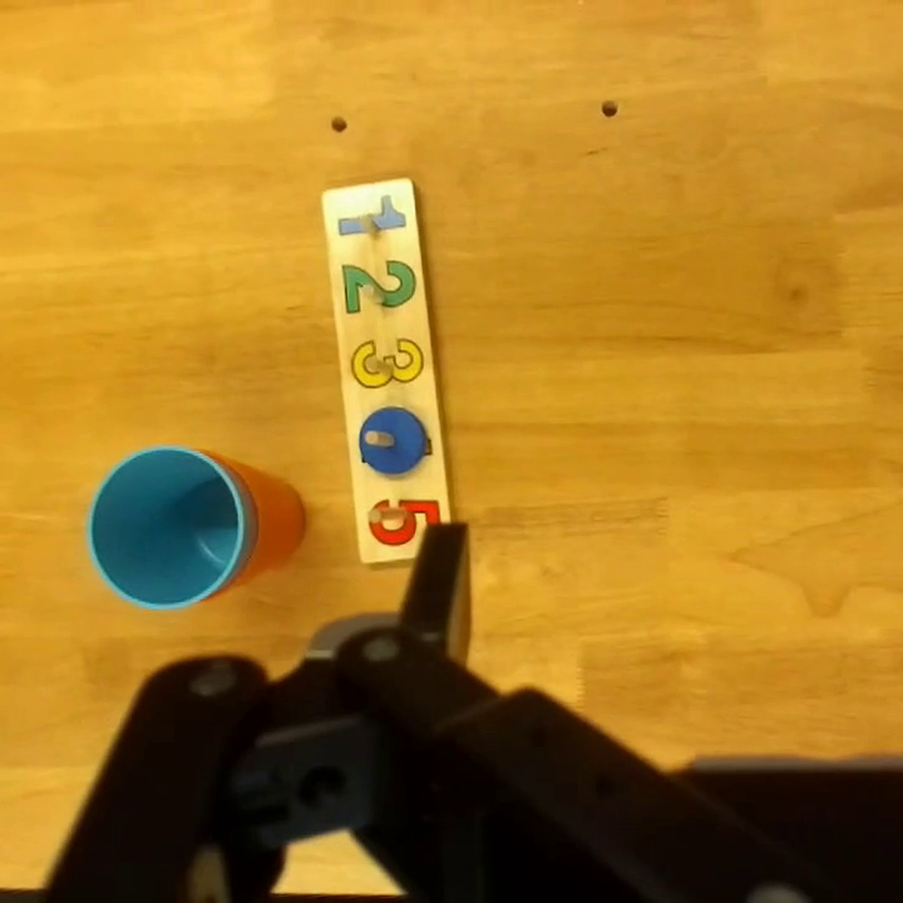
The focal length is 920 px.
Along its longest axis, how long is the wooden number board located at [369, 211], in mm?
In real life, the wooden number board located at [369, 211] is about 219 mm long.

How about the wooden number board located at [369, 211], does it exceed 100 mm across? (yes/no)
no

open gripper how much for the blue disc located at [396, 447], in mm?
The blue disc located at [396, 447] is approximately 40 mm in width.

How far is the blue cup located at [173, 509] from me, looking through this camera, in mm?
The z-distance from the camera to the blue cup located at [173, 509] is 509 mm.

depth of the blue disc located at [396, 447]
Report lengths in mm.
The blue disc located at [396, 447] lies at roughly 519 mm from the camera.

